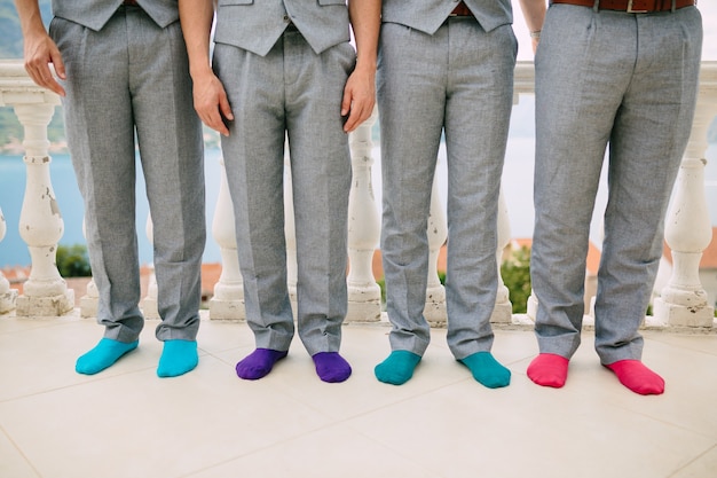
Query: how far the teal sock at column 103, row 355 from the purple sock at column 258, row 363
(in feet) Format: JSON
Result: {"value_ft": 1.6}
Query: Taking depth into account, what's the distance between the grey suit trousers at column 641, row 163 and the pink sock at column 637, row 377 in feet? Format: JSON
Result: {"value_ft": 2.0}
Query: How far does the camera sit from the teal sock at column 103, row 355 in feet? Format: JSON
Result: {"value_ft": 8.6}
